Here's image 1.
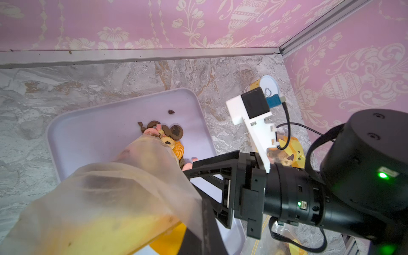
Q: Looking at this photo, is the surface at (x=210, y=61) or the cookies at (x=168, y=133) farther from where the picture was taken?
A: the surface at (x=210, y=61)
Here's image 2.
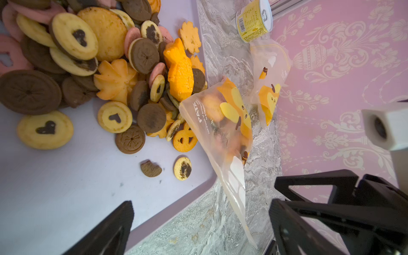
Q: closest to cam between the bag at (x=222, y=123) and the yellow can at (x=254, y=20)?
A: the bag
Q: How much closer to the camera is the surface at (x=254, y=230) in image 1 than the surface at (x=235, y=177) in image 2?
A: 6.5 centimeters
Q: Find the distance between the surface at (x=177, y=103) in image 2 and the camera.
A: ~17.5 centimeters
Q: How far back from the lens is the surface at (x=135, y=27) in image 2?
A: ~14.1 centimeters
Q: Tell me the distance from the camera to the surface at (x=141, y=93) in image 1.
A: ~29.9 centimeters
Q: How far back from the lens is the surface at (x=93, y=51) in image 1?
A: ~28.5 centimeters
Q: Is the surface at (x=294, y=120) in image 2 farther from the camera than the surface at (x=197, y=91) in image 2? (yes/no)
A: yes
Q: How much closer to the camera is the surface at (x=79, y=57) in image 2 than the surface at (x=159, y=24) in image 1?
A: 17.1 centimeters
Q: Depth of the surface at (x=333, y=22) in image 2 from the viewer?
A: ~46.6 centimeters
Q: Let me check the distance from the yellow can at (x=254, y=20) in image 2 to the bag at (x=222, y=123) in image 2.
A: ~27.1 centimeters
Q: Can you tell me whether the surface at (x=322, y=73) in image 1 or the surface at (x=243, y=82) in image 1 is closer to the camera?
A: the surface at (x=243, y=82) in image 1
